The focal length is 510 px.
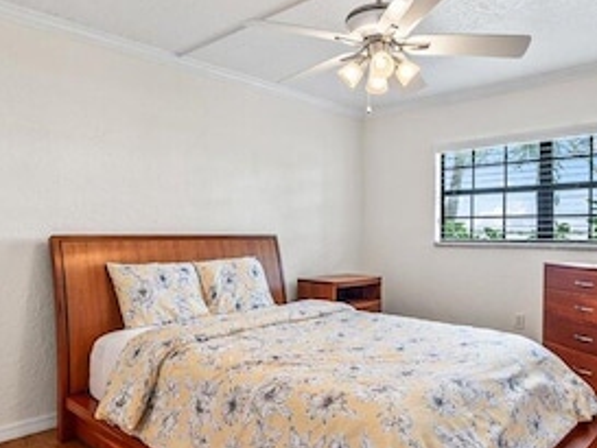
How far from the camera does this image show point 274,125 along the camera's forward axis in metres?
4.34

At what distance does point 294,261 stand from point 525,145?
2.17 m

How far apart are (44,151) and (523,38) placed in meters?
2.60

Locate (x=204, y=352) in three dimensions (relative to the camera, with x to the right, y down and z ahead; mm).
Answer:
(-416, 574, 2232)

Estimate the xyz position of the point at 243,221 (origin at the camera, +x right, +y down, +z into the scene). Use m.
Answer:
(-0.44, -0.01, 4.11)

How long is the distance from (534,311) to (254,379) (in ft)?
9.37

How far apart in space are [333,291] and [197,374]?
212 cm

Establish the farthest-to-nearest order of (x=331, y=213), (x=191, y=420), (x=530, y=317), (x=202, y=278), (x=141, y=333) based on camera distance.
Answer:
1. (x=331, y=213)
2. (x=530, y=317)
3. (x=202, y=278)
4. (x=141, y=333)
5. (x=191, y=420)

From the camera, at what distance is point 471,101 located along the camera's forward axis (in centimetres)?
442

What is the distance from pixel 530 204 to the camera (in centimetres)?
421

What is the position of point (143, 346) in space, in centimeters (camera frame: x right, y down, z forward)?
(-75, 59, 242)

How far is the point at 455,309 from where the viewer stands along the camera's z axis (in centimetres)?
445

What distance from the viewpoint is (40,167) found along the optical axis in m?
2.96

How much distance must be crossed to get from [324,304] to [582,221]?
2.16m

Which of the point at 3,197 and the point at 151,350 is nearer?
the point at 151,350

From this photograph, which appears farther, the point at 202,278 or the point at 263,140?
the point at 263,140

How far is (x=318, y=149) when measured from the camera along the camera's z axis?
474 centimetres

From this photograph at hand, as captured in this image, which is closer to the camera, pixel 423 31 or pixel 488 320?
pixel 423 31

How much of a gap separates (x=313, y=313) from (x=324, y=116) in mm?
2326

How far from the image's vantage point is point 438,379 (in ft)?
6.10

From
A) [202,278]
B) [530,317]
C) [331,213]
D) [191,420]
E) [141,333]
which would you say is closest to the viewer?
[191,420]

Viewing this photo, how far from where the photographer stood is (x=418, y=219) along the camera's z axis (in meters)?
4.80

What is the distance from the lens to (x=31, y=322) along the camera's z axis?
2906mm
